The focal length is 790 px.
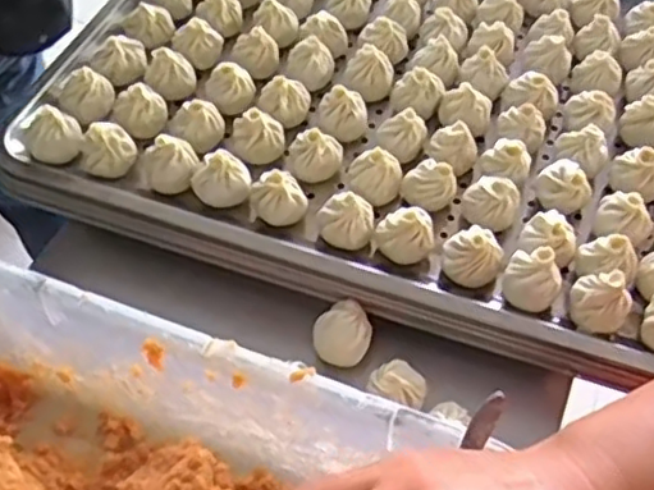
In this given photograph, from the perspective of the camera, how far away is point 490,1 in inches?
26.67

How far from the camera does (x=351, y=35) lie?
27.29 inches

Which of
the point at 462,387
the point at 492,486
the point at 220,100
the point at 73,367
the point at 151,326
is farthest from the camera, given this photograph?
the point at 220,100

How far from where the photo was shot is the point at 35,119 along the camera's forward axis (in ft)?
1.962

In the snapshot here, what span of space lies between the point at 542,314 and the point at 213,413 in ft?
0.722

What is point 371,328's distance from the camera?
0.539 m

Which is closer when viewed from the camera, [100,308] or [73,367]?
[100,308]

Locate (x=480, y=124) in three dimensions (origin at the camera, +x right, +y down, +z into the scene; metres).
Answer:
(0.122, -0.095, 0.610)

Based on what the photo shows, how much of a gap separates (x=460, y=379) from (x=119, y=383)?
0.229m

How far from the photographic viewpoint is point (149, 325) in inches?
16.69

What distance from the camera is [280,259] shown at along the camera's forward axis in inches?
21.58

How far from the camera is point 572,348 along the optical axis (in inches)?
19.28

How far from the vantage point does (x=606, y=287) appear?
1.609 feet

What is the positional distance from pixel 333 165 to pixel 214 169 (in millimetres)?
86

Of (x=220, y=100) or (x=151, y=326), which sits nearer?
(x=151, y=326)

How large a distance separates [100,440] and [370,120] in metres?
0.311

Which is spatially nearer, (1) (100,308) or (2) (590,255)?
(1) (100,308)

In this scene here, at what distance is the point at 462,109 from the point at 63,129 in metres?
0.300

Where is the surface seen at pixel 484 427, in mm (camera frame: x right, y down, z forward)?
(72, 83, 359)

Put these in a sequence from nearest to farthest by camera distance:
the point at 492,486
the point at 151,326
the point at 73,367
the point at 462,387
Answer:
the point at 492,486 → the point at 151,326 → the point at 73,367 → the point at 462,387

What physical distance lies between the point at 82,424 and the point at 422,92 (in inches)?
13.40

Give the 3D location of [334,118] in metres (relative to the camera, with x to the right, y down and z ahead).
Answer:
(0.007, -0.098, 0.606)

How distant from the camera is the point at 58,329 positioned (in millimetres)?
462
